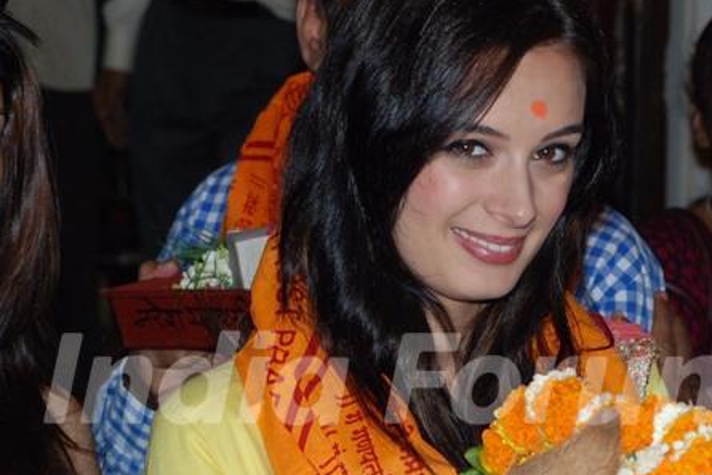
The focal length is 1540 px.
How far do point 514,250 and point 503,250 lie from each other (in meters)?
0.02

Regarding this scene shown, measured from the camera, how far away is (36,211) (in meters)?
2.83

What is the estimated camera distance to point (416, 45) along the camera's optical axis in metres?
2.37

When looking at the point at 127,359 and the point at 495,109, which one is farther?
the point at 127,359

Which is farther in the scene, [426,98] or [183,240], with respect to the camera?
[183,240]

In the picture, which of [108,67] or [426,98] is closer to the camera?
[426,98]

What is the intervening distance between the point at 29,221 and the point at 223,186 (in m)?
0.84

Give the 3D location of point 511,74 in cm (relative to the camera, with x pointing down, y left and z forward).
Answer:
(-25, -24, 237)

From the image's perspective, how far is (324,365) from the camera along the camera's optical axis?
2.48 metres

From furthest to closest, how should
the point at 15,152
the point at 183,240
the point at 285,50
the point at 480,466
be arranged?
1. the point at 285,50
2. the point at 183,240
3. the point at 15,152
4. the point at 480,466

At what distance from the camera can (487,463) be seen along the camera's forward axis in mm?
2231

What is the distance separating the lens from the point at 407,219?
2.48 m

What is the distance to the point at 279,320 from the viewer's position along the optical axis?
2522mm

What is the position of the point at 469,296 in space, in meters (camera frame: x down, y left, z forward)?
(0.09, -0.18, 2.46)

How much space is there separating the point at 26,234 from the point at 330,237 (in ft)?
2.03

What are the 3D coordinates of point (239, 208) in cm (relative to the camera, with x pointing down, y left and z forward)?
(-6, 26, 346)

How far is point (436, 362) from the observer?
8.42 feet

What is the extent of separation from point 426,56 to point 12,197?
0.87m

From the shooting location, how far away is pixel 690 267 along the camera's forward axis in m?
3.97

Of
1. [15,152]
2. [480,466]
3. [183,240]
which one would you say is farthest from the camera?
[183,240]

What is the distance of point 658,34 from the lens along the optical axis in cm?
607

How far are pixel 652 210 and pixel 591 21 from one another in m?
3.74

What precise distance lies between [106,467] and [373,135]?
1.07 meters
